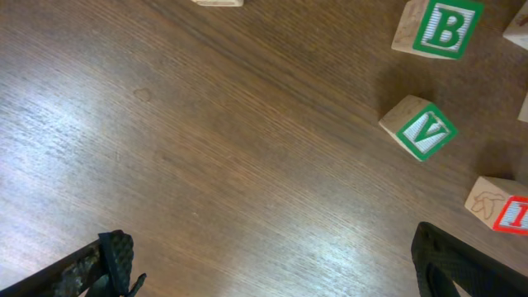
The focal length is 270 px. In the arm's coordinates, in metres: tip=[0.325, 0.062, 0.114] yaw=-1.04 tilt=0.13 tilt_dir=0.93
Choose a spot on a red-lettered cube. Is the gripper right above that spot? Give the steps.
Red-lettered cube: pixel (504, 205)
Where the gripper would land: (271, 140)
Offset right in the image ~ 0.168 m
Offset up in the image ~ -0.036 m
Image right, in the arm's axes = (cos(yaw), sin(yaw)) = (cos(-1.04), sin(-1.04)) = (0.506, -0.862)
Image up, in the arm's axes = (-sin(yaw), cos(yaw)) = (0.862, 0.506)
Move = offset right * image right + offset up * image up = 0.168 * (0.506, -0.862) + (-0.036) * (0.862, 0.506) = (0.054, -0.163) m
New position = tip + move = (0.325, 0.062) + (0.054, -0.163) = (0.379, -0.101) m
Length of the move = sqrt(0.054**2 + (-0.163)**2) = 0.172 m
Lined up (within 0.02 m)? 0.172 >= 0.02, so no
